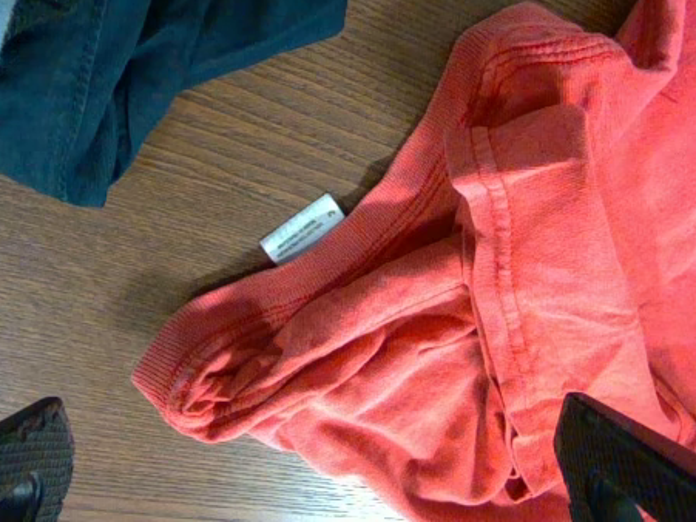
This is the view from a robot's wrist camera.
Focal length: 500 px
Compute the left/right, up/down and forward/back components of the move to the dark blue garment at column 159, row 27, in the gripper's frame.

left: 5 cm, then up: 7 cm, then forward: 9 cm

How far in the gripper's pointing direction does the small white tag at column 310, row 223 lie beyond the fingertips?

11 cm

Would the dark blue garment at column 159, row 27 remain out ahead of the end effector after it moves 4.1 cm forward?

yes

